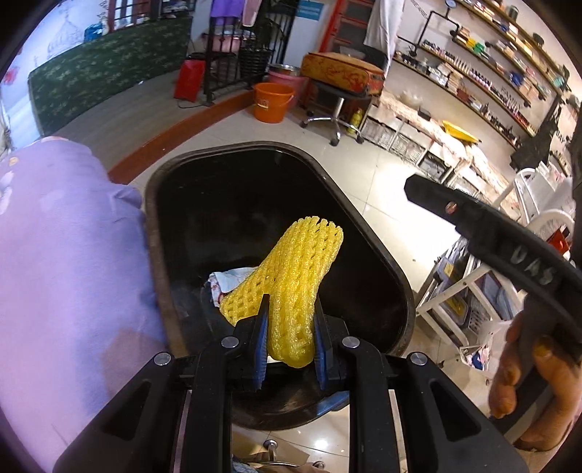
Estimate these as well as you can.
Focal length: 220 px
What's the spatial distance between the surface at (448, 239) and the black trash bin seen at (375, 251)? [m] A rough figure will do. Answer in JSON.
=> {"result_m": 1.3}
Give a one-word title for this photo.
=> Workshop
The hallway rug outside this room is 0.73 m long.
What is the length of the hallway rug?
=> 0.73 m
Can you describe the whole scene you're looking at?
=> A black gripper is holding a yellow, fuzzy-looking cloth over an open black bin that has a little something in the bottom. To the left is a surface covered in lavender-blue fabric, and the room behind has a pale tiled floor, a small orange bucket and wall shelves full of small items. A person's hand is visible at the right edge, by a black handle.
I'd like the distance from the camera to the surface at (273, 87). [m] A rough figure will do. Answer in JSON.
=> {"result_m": 1.3}
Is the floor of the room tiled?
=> Yes, with pale tiles.
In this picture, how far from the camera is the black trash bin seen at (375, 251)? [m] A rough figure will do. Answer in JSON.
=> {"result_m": 0.2}
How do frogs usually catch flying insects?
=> They usually flick out a sticky tongue to grab them.
